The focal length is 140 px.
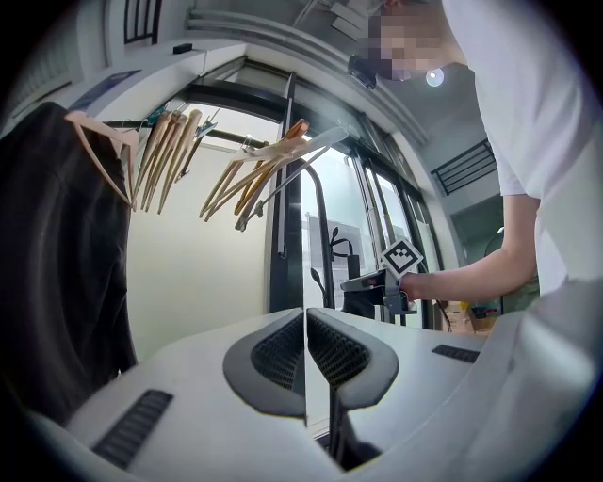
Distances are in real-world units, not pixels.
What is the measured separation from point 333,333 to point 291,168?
909 millimetres

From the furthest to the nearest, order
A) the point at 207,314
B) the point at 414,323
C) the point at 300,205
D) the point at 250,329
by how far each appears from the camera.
the point at 414,323 > the point at 300,205 > the point at 207,314 > the point at 250,329

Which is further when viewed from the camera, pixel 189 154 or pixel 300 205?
pixel 300 205

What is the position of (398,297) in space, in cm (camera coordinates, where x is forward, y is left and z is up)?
(25.6, -20.0, -12.0)

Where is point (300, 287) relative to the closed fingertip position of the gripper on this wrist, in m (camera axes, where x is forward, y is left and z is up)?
(0.538, 0.023, -0.171)

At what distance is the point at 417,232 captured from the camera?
4.613ft

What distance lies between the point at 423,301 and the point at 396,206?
108.7 cm

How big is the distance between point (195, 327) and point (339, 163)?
58.21 inches

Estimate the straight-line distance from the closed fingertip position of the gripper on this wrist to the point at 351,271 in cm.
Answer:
27.1

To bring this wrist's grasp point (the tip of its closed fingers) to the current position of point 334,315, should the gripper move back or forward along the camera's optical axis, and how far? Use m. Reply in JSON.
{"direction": "back", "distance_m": 0.021}

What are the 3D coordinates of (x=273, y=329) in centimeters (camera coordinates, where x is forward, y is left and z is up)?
(7.4, 1.7, -5.2)

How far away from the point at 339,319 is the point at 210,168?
35.28 inches

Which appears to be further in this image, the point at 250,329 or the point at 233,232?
the point at 233,232

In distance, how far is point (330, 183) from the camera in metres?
1.01

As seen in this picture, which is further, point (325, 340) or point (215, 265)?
point (215, 265)

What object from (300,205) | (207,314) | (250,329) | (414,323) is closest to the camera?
(250,329)

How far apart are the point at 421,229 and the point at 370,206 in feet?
4.37

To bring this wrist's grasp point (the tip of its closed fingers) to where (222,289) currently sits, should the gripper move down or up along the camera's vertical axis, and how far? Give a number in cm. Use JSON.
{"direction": "down", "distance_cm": 14.6}

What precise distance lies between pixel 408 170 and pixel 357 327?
138.94 inches

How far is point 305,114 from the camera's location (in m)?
1.07

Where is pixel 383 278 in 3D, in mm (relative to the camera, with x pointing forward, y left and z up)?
(275, -172, -82)

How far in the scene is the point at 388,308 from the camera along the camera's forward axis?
268 mm

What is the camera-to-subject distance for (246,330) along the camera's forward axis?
0.07 meters

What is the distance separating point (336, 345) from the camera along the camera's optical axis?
7.1cm

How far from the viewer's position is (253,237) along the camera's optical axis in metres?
0.64

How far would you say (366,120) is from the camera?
91.37 inches

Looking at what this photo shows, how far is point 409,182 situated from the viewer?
1861 millimetres
